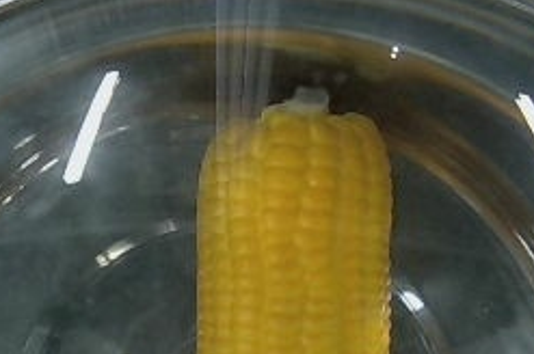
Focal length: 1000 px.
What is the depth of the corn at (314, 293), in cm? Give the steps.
Actual size: about 4.6 cm
Endpoints: (200, 292), (389, 295)
Size in the image = sqrt((389 - 200)^2 + (295 - 292)^2) = 189 px
Depth = focal length * actual size / size in the image = 1000 * 4.6 / 189 = 24.3 cm
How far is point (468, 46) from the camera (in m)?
0.193
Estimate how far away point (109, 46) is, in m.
0.206
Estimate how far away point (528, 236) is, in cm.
24.0
